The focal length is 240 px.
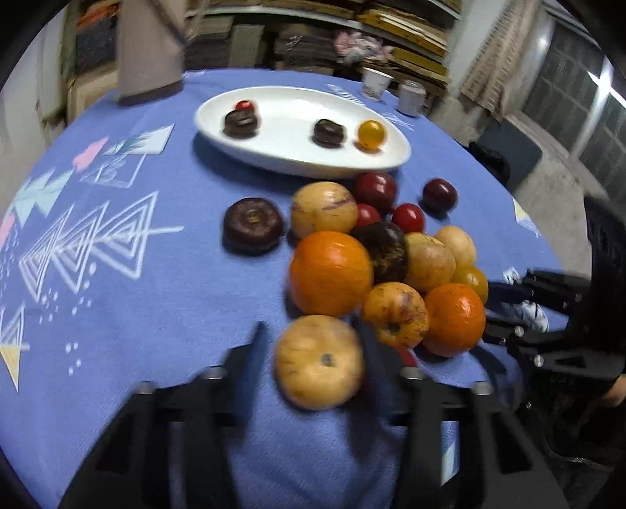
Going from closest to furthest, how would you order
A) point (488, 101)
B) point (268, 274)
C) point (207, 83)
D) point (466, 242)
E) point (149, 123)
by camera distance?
point (268, 274), point (466, 242), point (149, 123), point (207, 83), point (488, 101)

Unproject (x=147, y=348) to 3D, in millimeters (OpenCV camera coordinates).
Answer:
(-92, 45, 104)

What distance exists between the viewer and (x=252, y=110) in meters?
0.239

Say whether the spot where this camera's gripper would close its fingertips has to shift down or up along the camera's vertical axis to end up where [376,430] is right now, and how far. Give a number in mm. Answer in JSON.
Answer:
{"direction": "down", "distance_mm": 52}

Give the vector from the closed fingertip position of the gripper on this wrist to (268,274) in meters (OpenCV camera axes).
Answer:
(-0.028, -0.030, 0.020)

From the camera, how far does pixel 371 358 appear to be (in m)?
0.090

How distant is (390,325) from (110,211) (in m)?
0.233

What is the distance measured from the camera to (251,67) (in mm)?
1028

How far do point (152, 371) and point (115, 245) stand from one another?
0.101 metres

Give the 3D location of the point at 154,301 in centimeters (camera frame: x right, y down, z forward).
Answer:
(-9.6, 2.1, 12.1)

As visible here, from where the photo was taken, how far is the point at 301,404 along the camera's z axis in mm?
93

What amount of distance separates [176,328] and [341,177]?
0.170m

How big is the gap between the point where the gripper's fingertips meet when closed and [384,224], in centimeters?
7.6

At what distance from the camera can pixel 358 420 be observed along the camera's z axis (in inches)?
4.18

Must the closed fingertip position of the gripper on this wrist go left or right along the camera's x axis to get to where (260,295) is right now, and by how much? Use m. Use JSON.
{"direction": "left", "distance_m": 0.032}

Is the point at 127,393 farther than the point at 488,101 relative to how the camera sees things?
No

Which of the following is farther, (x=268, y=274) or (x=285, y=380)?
(x=268, y=274)

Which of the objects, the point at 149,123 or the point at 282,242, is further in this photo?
the point at 149,123

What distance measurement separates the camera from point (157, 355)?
4.10 inches

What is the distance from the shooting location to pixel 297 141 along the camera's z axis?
0.252 metres

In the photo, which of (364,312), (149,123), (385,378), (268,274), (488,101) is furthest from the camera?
(488,101)

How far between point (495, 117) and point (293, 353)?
5.594 ft

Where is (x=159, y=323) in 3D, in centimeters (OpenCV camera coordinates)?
(-8.8, 3.2, 11.5)

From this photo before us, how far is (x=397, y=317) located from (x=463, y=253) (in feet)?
0.336

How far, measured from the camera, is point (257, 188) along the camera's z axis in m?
0.197

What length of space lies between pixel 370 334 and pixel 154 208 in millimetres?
185

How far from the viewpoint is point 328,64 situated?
3.574ft
